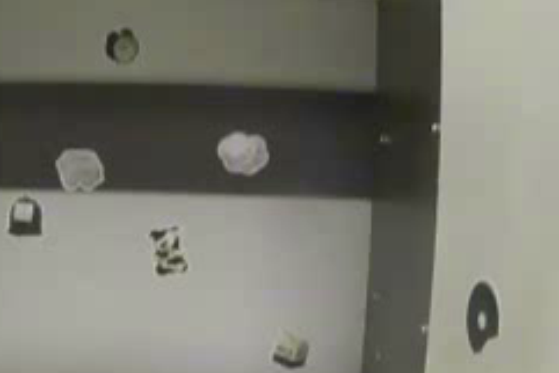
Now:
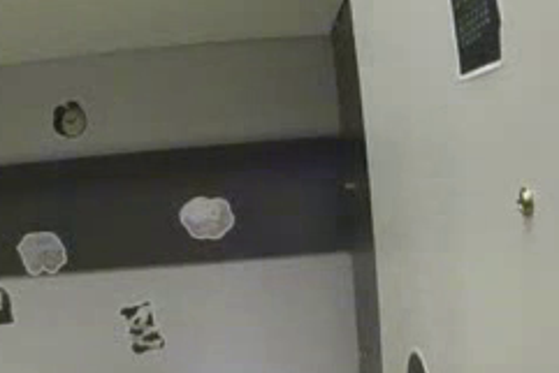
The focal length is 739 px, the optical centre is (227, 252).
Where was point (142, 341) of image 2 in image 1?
[166, 264]
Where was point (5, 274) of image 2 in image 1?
[38, 187]
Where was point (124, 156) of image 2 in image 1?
[164, 87]
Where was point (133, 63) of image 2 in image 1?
[188, 2]
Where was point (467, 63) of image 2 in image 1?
out of view
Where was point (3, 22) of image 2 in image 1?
out of view
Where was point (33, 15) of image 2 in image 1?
out of view
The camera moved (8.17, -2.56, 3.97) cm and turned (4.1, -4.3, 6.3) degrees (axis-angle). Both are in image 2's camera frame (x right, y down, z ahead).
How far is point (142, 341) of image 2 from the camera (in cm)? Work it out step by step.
In image 1: (166, 264)
Lens distortion: too large to triangulate
Estimated depth: about 73.2 cm
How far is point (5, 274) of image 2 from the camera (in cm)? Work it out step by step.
In image 1: (38, 187)
Lens distortion: too large to triangulate
Estimated depth: about 73.2 cm
